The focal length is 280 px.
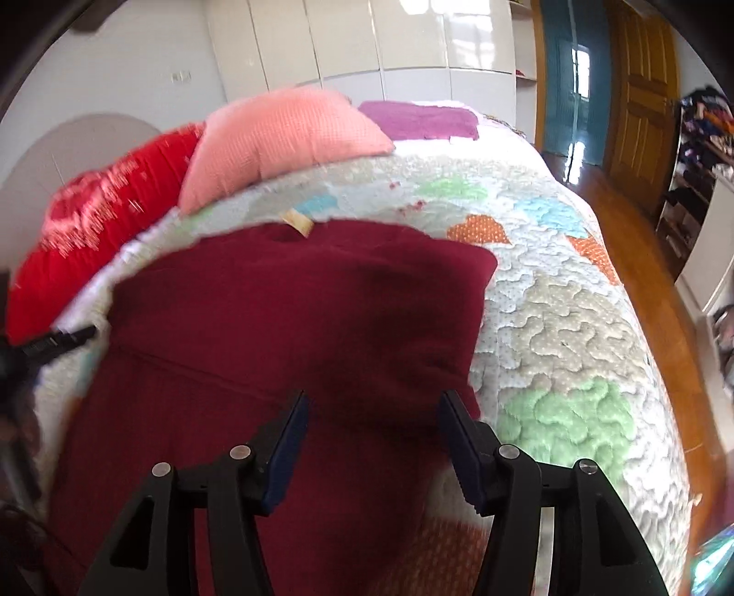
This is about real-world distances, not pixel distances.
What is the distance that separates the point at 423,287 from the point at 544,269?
0.125 metres

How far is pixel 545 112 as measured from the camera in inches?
62.61

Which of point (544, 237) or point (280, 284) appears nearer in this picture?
point (280, 284)

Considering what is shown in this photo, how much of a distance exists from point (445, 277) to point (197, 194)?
1.545 feet

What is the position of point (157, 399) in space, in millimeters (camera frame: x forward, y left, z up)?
(167, 161, -57)

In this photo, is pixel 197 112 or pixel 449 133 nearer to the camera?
pixel 449 133

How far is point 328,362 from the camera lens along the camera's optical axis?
16.4 centimetres

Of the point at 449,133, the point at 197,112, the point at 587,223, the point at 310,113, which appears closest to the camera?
the point at 587,223

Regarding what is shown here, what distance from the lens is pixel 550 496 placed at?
0.060m

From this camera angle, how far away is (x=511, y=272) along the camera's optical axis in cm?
21.5

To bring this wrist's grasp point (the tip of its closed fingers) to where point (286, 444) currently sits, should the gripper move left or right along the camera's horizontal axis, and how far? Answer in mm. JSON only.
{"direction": "left", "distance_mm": 28}

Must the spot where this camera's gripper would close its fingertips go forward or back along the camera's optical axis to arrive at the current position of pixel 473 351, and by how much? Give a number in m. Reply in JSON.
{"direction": "forward", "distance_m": 0.033}

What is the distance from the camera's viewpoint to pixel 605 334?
0.160m

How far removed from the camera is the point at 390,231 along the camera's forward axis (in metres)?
0.260

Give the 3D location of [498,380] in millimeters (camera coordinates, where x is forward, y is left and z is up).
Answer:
(159, -80, -34)

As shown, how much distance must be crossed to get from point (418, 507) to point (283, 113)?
0.570m

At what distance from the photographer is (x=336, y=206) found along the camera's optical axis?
1.123ft

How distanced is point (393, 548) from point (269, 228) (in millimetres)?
316

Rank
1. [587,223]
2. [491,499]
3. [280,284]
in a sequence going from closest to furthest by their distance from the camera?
[491,499], [280,284], [587,223]

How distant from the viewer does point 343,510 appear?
117mm

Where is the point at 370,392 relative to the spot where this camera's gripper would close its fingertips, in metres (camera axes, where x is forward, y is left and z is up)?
(0.017, 0.000, 0.002)

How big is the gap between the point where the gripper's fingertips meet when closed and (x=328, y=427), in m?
0.033

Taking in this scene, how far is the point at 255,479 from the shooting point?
67mm

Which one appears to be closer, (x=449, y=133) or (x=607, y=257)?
(x=607, y=257)

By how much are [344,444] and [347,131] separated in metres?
0.488

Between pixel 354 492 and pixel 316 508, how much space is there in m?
0.022

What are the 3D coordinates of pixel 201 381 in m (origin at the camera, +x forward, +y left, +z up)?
(0.172, 0.118, -0.039)
